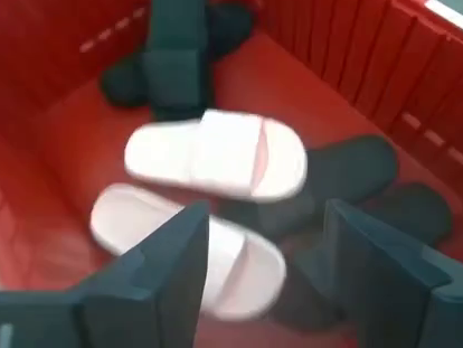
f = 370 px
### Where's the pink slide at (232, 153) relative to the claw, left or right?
left

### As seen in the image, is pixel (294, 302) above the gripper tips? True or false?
False.

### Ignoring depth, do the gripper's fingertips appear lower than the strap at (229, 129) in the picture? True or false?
True.

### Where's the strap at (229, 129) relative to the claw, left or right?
left

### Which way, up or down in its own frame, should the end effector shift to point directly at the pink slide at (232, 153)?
down

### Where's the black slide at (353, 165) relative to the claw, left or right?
right

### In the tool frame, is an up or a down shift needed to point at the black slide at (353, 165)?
down

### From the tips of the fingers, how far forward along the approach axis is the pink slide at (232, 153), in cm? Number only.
29.2

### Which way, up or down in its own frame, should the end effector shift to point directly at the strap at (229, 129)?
down

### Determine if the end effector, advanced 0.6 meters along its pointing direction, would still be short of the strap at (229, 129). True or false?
False.

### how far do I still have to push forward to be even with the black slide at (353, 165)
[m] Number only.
0.316

